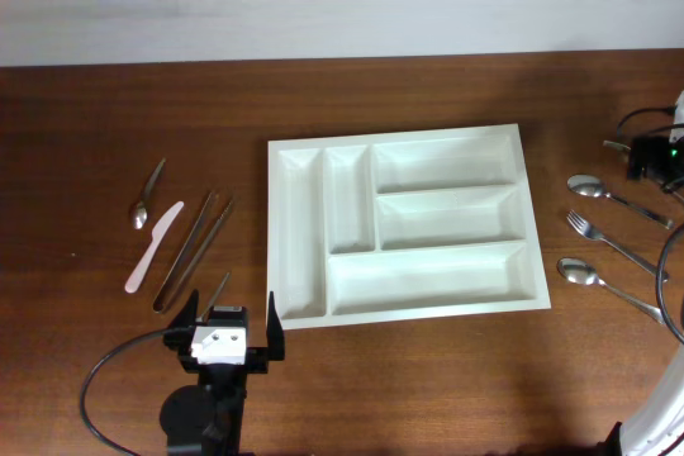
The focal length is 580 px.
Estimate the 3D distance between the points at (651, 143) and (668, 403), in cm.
40.9
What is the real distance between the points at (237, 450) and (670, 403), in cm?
47.9
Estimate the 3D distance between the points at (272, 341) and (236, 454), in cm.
13.6
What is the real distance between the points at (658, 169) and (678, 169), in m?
0.037
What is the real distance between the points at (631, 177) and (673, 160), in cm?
7.2
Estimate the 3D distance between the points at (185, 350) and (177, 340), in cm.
1.8
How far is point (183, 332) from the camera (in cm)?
70.8
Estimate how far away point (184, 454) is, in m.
0.571
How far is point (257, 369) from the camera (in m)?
0.734
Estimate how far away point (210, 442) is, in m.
0.599
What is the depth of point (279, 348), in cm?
73.4
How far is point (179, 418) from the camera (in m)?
0.586
